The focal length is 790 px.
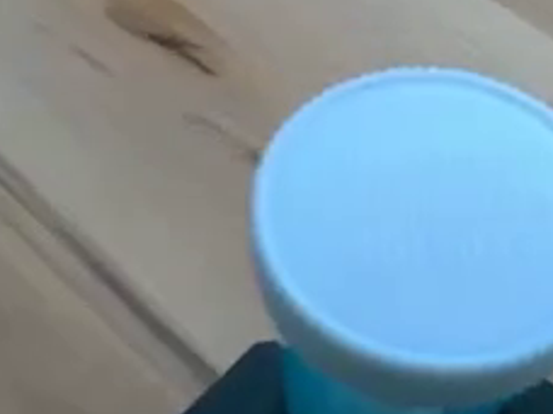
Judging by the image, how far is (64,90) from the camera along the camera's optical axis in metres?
0.154

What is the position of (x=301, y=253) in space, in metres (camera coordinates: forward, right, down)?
(0.053, 0.002, 0.003)

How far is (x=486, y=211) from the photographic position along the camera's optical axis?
54 mm

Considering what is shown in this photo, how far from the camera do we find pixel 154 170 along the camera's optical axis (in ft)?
0.466

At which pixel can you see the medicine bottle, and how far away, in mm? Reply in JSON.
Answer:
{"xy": [430, 286], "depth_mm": 52}

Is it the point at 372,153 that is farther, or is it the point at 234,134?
the point at 234,134

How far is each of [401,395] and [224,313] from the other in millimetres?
76

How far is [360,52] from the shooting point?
152 mm

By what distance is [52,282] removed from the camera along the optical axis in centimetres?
13.2

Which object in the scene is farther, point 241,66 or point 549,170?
point 241,66

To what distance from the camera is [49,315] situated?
12.9 cm

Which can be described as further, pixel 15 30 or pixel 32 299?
pixel 15 30

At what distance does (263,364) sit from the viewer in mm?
96

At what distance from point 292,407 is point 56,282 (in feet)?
0.202

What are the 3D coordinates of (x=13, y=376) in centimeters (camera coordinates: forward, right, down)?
(12.4, -4.2, 2.7)

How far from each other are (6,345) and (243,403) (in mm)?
59

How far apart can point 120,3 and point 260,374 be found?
0.101m

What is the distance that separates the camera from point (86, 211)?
139mm
